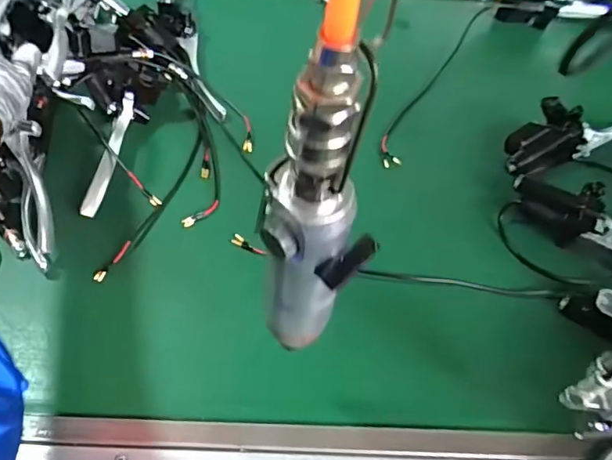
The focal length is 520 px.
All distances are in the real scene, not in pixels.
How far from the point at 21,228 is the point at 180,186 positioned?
0.16 m

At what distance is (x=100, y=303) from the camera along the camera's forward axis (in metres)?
0.45

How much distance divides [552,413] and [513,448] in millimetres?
39

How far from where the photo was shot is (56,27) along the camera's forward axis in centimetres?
47.3

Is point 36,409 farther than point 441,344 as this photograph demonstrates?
No

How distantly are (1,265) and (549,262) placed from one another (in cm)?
54.5

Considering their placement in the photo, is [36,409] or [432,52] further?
[432,52]

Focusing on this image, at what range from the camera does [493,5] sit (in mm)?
746

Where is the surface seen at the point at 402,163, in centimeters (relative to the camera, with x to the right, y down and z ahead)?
(10.0, -6.9, 59.6)

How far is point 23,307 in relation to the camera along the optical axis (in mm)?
434

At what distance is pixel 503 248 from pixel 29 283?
0.46 meters

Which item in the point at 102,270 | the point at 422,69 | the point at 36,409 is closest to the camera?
the point at 36,409

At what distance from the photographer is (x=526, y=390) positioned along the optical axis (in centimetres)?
44.1

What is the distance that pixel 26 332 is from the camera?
42.0 cm

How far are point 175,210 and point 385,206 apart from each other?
225 mm

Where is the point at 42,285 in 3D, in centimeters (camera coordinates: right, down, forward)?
(-24.5, 5.1, 45.0)

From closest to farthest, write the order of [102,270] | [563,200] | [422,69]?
[102,270] → [563,200] → [422,69]

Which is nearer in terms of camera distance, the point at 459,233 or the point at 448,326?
the point at 448,326

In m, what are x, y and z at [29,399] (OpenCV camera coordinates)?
(-0.230, 0.141, 0.392)

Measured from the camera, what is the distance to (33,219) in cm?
45.8

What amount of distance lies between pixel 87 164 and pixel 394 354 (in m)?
0.35

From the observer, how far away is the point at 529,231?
60.0 centimetres

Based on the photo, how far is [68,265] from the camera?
1.513 feet
